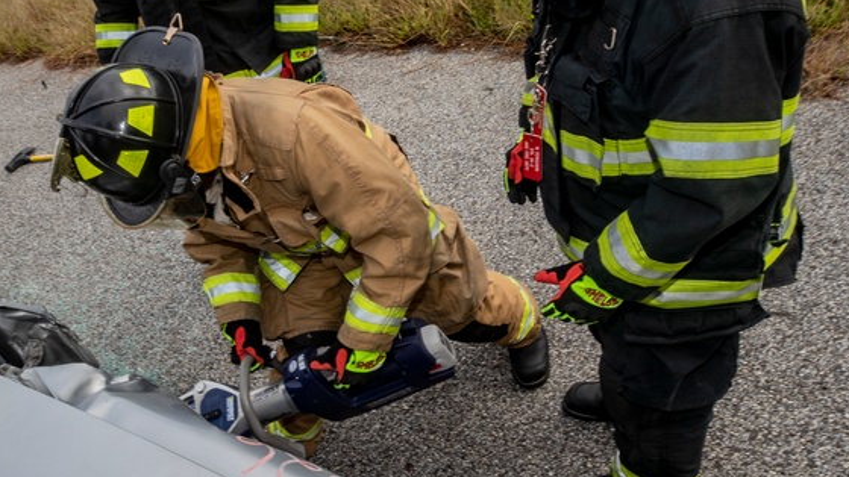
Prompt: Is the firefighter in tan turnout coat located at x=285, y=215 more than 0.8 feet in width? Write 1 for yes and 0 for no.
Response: 1

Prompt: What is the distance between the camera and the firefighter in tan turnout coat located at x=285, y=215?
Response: The firefighter in tan turnout coat located at x=285, y=215 sits about 5.7 feet away.

